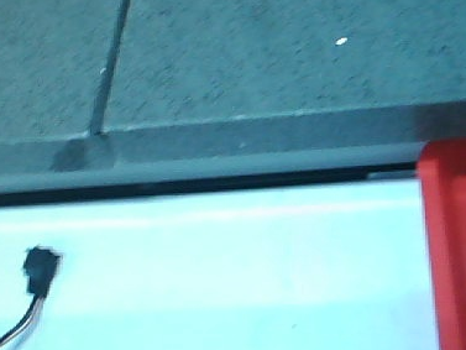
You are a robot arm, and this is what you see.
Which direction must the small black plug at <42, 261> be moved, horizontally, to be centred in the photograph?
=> Right.
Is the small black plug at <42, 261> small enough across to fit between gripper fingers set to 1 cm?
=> No.
